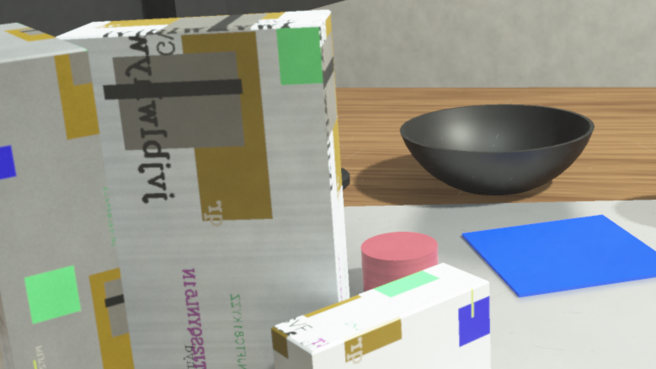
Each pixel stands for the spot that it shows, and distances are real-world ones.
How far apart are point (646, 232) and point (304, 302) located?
314 millimetres

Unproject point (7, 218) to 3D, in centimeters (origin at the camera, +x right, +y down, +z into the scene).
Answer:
(-9.4, 1.0, 26.9)

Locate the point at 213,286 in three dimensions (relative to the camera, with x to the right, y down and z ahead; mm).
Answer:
(-42, 38, 337)

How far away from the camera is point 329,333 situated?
30.9 centimetres

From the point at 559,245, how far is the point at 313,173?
0.919ft

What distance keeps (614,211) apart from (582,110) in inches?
11.48

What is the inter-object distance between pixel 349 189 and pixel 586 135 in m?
0.181

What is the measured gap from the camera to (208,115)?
317mm

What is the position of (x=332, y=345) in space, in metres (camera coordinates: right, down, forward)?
(0.001, 0.054, 0.302)

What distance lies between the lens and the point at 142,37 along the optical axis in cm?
31.1

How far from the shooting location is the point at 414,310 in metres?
0.322

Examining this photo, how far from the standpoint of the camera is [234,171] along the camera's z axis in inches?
12.70

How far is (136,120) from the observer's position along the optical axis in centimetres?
32.0

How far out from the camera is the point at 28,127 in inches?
10.46

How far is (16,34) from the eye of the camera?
1.020ft

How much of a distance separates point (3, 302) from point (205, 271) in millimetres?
81

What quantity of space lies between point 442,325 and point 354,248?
0.816ft

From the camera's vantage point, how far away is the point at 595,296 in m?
0.489
